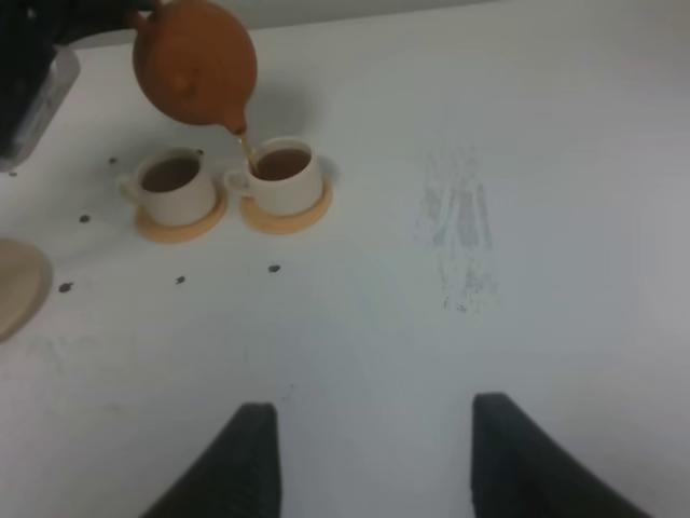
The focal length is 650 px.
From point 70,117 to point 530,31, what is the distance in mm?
458

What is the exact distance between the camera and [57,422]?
41.7 cm

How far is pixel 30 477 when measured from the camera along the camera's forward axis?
39.4 centimetres

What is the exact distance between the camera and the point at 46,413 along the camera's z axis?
0.42 m

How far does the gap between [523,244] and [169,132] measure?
34.3 cm

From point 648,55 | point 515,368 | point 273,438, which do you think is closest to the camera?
point 273,438

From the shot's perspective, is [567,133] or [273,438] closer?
[273,438]

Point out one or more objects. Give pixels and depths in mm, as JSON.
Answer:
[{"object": "teapot", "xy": [195, 59], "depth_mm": 405}]

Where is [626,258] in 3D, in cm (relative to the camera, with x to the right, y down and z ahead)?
(19.1, -0.3, 43.9)

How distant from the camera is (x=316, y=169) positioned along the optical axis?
0.49 m

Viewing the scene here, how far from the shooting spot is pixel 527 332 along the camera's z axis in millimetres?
412

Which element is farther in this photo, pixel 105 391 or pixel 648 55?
pixel 648 55

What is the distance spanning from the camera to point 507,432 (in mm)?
99

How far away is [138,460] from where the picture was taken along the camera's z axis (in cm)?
39.1

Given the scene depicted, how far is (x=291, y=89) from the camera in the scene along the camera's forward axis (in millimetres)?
629

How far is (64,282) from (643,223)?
0.42 metres

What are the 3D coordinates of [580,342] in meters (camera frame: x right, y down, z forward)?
(0.146, 0.049, 0.402)

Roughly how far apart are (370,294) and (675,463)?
0.21 meters
